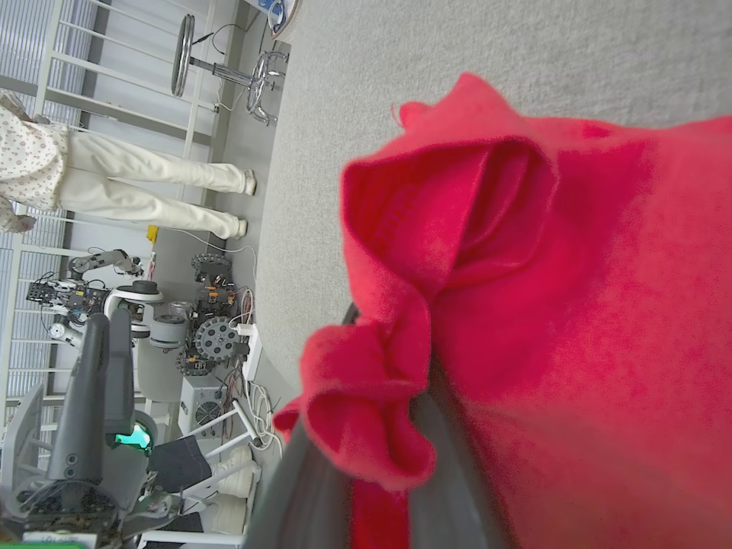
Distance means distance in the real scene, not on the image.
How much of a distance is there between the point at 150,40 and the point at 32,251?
150.4cm

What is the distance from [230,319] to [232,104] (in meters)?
1.714

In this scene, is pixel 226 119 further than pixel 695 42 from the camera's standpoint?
Yes

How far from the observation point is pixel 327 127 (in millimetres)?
287

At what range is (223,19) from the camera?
244.5cm

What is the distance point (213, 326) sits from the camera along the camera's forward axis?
1.644 m

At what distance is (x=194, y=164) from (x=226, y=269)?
0.547 metres

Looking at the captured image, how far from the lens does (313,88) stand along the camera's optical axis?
1.081ft

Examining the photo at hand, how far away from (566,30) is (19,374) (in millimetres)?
3122

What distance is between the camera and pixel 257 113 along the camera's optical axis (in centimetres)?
175.4

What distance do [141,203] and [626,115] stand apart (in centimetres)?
190.1

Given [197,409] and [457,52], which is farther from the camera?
[197,409]

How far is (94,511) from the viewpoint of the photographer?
0.195 m

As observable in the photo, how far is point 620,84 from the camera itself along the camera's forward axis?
10.5 cm

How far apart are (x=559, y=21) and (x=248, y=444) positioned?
1.583 meters

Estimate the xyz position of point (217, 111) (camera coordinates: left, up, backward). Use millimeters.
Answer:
(1044, 1148, -2611)

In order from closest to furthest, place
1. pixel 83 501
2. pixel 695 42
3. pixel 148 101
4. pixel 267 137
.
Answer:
pixel 695 42, pixel 83 501, pixel 267 137, pixel 148 101

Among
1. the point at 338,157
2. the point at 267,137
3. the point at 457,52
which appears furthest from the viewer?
the point at 267,137

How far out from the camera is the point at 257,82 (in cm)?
165.9

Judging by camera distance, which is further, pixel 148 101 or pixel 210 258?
pixel 148 101

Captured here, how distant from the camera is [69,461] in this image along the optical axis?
0.626 feet

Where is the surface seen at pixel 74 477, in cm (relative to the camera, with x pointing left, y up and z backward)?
(15.2, -10.6, -19.0)

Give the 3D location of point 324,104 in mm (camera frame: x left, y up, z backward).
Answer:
(33, 137, -299)
